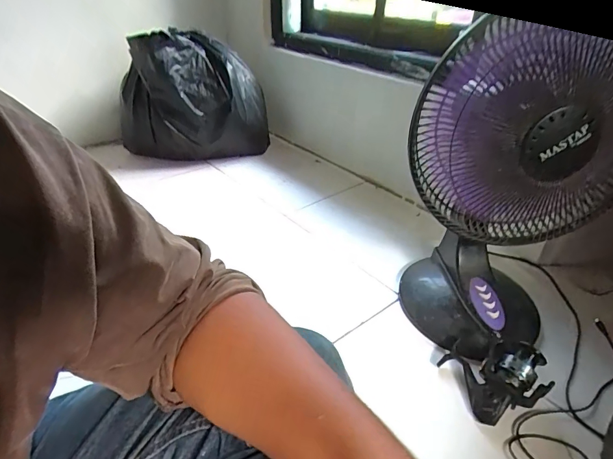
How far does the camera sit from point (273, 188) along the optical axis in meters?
1.204

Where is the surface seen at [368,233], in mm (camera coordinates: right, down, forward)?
(172, 10, 1100)

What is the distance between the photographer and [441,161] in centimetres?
58.8

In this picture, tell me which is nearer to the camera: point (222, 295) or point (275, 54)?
point (222, 295)

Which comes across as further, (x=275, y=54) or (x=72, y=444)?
(x=275, y=54)

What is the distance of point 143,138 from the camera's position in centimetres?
132.5

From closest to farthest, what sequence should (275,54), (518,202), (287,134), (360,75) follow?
(518,202) → (360,75) → (275,54) → (287,134)

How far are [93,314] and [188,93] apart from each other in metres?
1.078

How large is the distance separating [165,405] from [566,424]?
0.570 m

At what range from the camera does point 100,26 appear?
3.893 feet

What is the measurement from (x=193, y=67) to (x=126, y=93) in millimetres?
250

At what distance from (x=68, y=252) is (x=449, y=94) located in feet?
1.725

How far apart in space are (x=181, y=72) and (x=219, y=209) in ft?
1.439

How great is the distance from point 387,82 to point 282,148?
1.763 feet

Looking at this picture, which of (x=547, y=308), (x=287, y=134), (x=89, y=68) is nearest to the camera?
(x=547, y=308)

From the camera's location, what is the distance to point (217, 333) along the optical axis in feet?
1.067

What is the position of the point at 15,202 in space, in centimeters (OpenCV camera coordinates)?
(-14.5, -1.3, 19.8)

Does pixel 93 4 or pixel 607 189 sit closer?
pixel 607 189

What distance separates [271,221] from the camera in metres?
1.142

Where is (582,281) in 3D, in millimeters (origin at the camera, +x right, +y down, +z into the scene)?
(595, 113, 856)

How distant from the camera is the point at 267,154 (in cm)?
151.8

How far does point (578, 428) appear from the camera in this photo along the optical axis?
1.885 feet

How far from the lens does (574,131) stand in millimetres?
488
